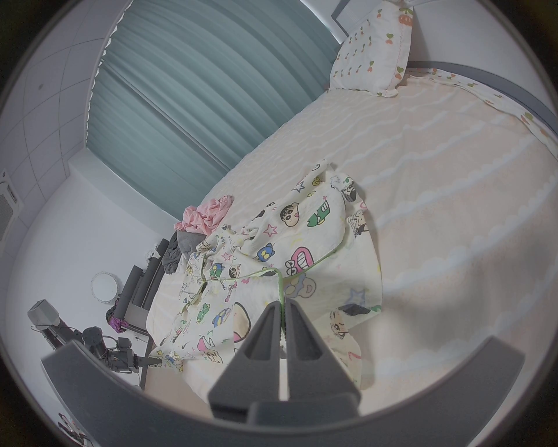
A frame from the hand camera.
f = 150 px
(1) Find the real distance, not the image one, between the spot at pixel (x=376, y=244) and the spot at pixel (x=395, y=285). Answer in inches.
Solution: approx. 2.0in
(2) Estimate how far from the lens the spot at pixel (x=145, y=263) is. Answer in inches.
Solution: approx. 76.7in
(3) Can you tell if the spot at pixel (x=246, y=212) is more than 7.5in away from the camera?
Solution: yes
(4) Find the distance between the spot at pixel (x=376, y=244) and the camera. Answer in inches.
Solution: approx. 6.1in
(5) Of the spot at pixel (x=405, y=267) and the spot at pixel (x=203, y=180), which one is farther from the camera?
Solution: the spot at pixel (x=203, y=180)
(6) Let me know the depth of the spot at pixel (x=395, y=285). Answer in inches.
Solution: approx. 4.6in
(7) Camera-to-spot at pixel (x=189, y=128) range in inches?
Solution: approx. 52.2in
